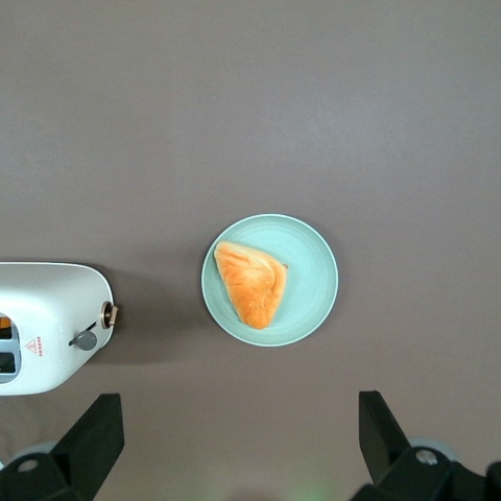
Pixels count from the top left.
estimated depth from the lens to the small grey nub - 18.9 inches
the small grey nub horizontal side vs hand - left
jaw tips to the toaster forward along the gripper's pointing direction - 11.6 inches
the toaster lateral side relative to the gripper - left
